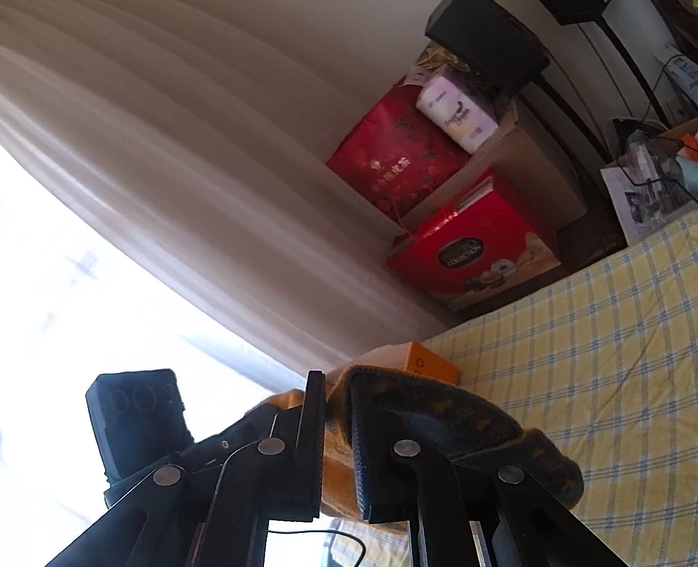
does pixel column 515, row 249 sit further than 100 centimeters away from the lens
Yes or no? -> no
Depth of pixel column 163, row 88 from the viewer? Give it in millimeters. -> 601 millimeters
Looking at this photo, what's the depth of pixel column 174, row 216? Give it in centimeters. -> 56.3 centimeters
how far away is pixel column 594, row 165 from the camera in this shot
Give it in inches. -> 28.1 inches
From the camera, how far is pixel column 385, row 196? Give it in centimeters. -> 73.9 centimeters
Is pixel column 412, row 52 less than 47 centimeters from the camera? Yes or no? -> no
